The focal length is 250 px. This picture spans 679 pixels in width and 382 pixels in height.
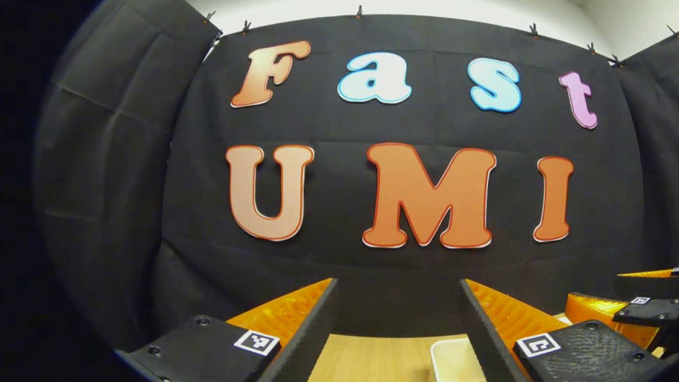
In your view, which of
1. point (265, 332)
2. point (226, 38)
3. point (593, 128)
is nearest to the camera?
point (265, 332)

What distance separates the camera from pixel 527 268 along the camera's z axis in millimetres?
544

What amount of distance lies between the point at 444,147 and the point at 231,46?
3.044ft

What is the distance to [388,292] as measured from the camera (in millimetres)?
636

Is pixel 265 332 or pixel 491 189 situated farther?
pixel 491 189

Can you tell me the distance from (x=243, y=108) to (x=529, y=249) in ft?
3.387

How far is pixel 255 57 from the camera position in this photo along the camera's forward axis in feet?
2.422

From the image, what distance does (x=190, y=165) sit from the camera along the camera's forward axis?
0.804m

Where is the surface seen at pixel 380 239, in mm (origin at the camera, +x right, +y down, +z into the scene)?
(102, 144, 624)

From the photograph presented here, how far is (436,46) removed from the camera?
2.000 feet

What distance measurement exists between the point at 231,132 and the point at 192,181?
0.269 m

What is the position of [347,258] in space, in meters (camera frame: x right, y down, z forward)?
(0.017, 0.213, 0.661)

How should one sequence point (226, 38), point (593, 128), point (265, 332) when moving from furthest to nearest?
point (226, 38) > point (593, 128) > point (265, 332)

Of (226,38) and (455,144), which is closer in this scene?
(455,144)

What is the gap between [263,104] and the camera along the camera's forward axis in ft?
2.377

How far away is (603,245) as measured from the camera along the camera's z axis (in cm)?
41.6

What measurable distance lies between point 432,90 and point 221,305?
1.200 meters

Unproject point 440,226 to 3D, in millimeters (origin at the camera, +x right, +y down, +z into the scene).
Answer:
(259, 109, 598)

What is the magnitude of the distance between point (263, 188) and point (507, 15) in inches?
45.86

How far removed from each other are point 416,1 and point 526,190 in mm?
868

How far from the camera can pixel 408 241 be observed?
0.626 meters

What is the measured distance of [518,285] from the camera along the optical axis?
0.550 metres

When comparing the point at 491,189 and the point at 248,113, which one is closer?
the point at 491,189
